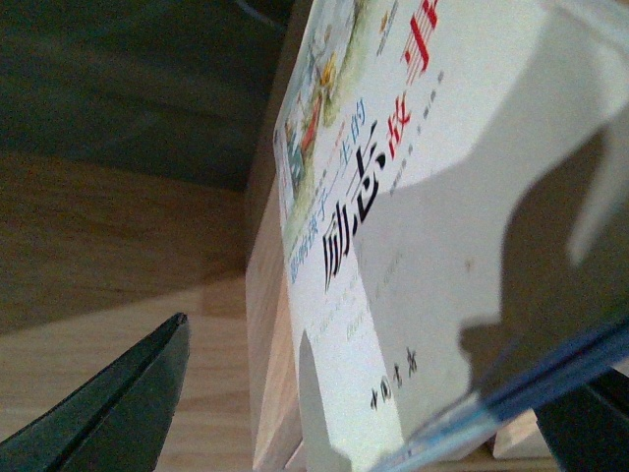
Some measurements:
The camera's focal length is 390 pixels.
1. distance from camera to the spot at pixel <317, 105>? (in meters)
It's 0.161 m away.
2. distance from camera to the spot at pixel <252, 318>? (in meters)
It's 0.322 m away.
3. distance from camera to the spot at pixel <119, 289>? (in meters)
It's 0.319 m away.
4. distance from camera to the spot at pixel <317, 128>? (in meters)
It's 0.156 m away.
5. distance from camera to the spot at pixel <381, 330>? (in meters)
It's 0.087 m away.
